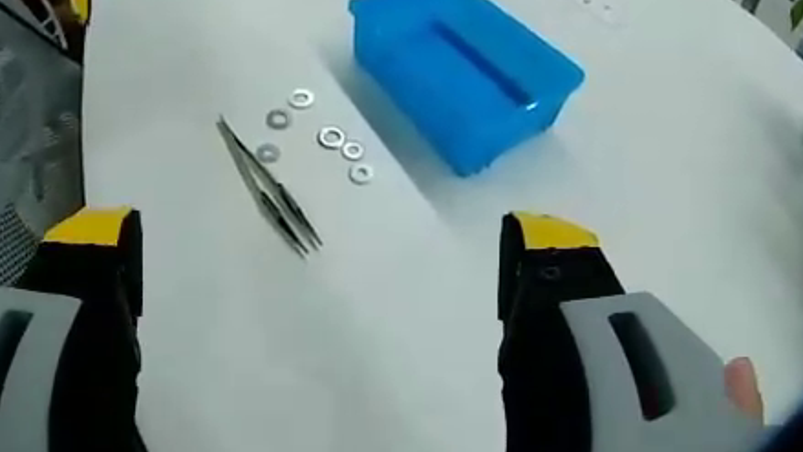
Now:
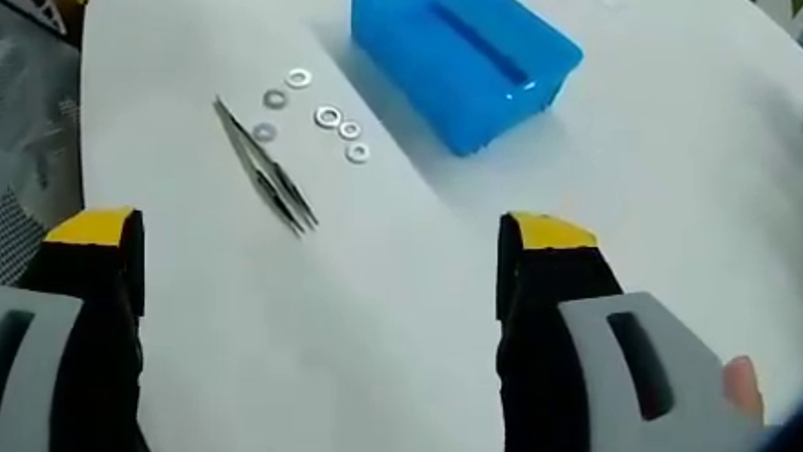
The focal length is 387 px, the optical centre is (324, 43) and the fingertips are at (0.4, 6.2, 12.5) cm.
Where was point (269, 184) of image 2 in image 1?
[273, 205]
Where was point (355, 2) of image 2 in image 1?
[358, 23]
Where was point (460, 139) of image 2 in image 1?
[462, 160]
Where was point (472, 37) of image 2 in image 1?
[475, 58]
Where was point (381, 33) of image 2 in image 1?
[384, 54]
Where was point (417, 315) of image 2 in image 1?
[419, 332]
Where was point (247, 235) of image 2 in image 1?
[250, 254]
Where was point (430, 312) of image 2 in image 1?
[431, 328]
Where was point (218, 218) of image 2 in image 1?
[221, 237]
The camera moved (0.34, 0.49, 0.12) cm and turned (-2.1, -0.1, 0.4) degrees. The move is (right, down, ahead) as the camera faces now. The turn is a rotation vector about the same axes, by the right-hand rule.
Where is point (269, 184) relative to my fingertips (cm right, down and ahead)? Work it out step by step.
In image 1: (273, 205)
Lens distortion: small
Corrected for the turn = (273, 205) rotated by (2.1, 0.1, -0.4) degrees = (275, 189)
Parallax in x = 275 - 269 = 6 px, too small to triangulate
Depth ≈ 22.3 cm
Right of the camera ≈ -3.4 cm
Down from the camera ≈ 8.6 cm
Offset = (right, down, depth) - fingertips = (-3.4, 8.6, 22.3) - (0.4, 6.2, 12.5) = (-3.8, 2.4, 9.8) cm
Would closing now pinch that exact spot? no
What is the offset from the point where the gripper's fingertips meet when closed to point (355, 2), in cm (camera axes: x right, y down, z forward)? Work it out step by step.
In image 1: (358, 23)
Lens distortion: small
Corrected for the turn = (358, 23) rotated by (2.1, 0.1, -0.4) degrees = (359, 9)
Parallax in y = 9 - 2 = 7 px, too small to triangulate
Depth ≈ 31.5 cm
Right of the camera = (x - centre x) × depth / focal length = (355 - 324) × 31.5 / 387 = 2.5 cm
Down from the camera = (y - centre y) × depth / focal length = (2 - 43) × 31.5 / 387 = -3.3 cm
Offset = (right, down, depth) - fingertips = (2.5, -3.3, 31.5) - (0.4, 6.2, 12.5) = (2.1, -9.5, 19.0) cm
Would closing now pinch that exact spot? no
